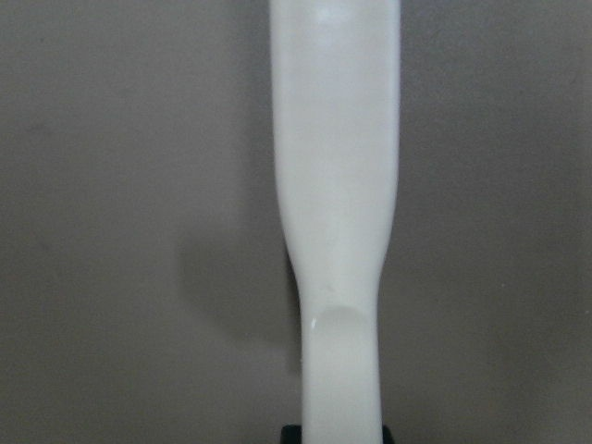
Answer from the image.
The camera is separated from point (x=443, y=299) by 194 mm.
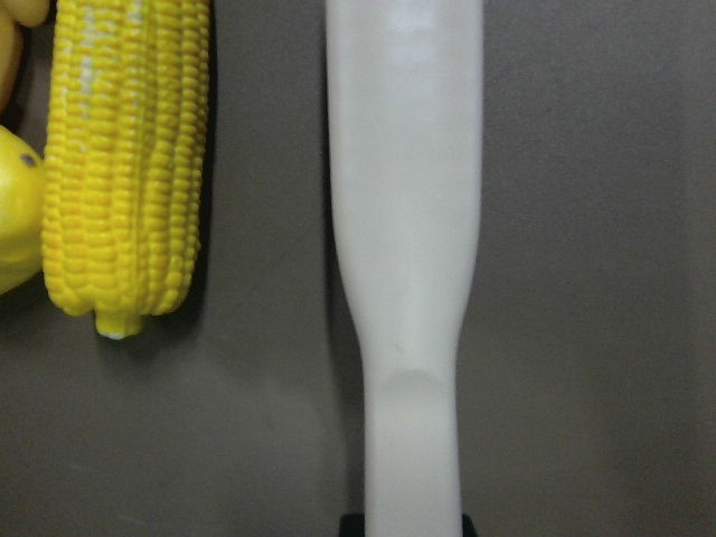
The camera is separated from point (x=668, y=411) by 197 mm.
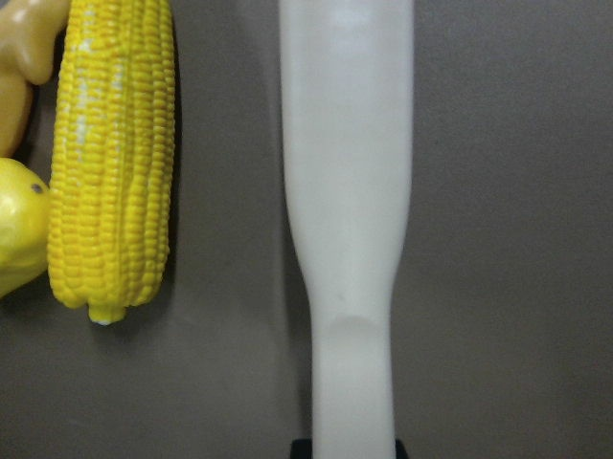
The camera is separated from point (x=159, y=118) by 201 mm.
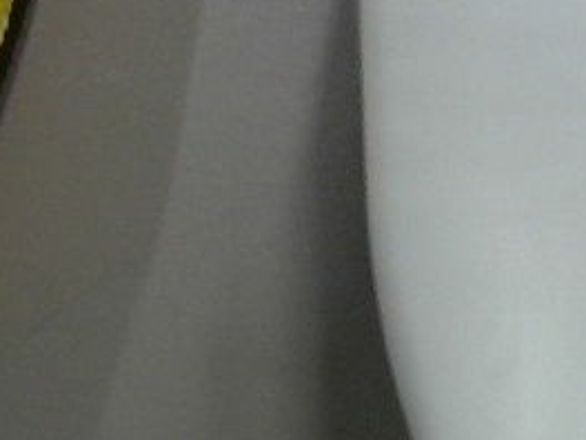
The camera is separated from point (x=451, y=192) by 125 mm.
